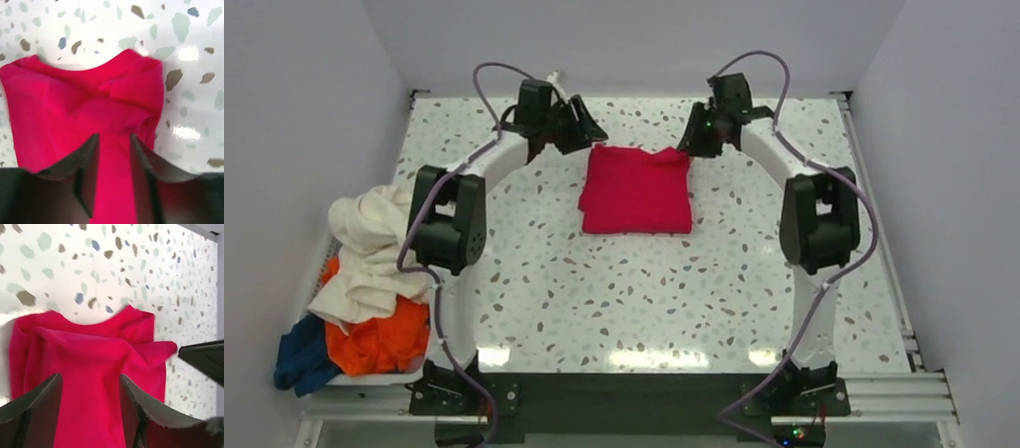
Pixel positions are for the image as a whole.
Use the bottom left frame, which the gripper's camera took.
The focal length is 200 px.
1. Tell me whether the jaws would still fall short of the red t-shirt @ (87, 358) once pushed 15 cm along their axis. (yes/no)
No
2. Sideways move to line up with the red t-shirt @ (87, 358), please. Report lengths in centimeters.
0.7 left
